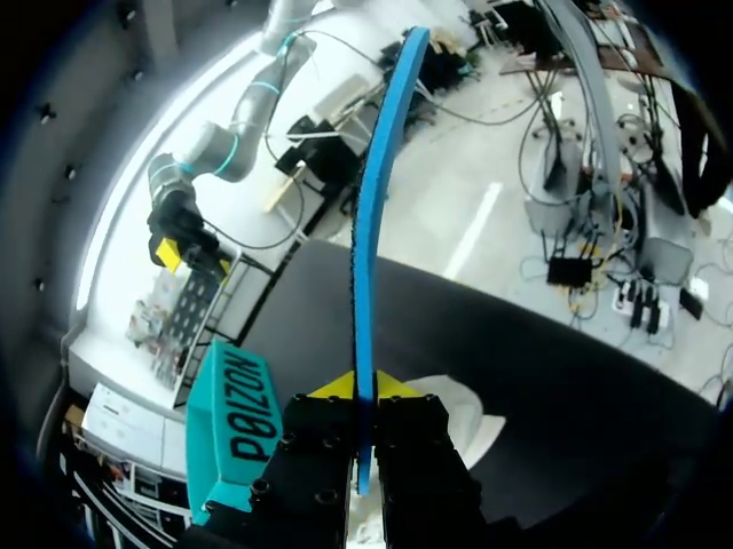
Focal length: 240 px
the insole at column 369, row 229 observed depth (cm) = 7.7
greater camera distance (the shoe at column 460, row 408, the spot at column 282, row 405) = spot at column 282, row 405
nearer item, the spot at column 316, row 384 vs the spot at column 449, row 198 = spot at column 316, row 384
depth reading for the spot at column 197, row 281 (cm) = 214.1
